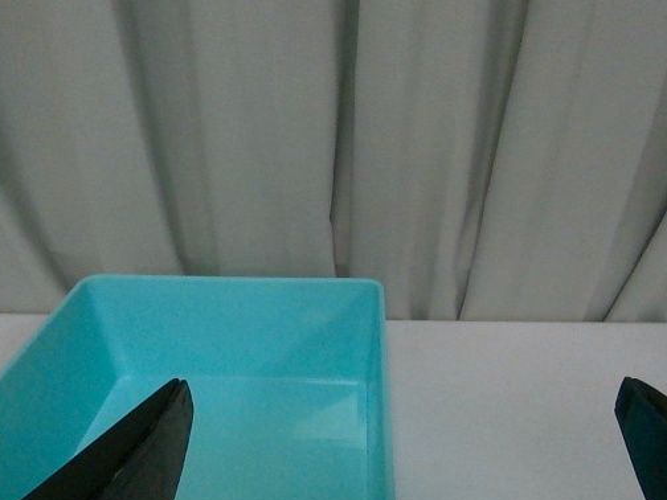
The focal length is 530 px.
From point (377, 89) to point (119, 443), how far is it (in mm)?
369

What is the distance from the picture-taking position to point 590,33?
377 millimetres

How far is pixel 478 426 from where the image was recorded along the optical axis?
0.416 meters

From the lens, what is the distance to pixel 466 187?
0.457 meters

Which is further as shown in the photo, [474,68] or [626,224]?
[626,224]

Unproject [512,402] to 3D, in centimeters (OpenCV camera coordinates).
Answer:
(15.3, 13.0, 43.9)

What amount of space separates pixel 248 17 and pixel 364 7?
0.273 ft

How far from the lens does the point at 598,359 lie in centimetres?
48.6

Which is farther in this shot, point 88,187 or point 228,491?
point 88,187

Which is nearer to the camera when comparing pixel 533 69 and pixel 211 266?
pixel 533 69

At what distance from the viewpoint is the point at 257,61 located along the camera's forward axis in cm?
40.0

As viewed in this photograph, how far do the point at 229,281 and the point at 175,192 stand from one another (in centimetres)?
11.7

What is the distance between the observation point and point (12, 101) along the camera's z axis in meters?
0.438

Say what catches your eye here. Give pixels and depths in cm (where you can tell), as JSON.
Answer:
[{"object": "grey curtain", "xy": [350, 119], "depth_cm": 43.2}, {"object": "turquoise bin", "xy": [376, 344]}]

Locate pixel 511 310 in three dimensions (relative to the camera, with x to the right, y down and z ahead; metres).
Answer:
(0.181, 0.061, 0.529)

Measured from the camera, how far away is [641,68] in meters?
0.390

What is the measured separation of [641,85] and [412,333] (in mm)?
289

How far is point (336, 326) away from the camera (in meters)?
0.436
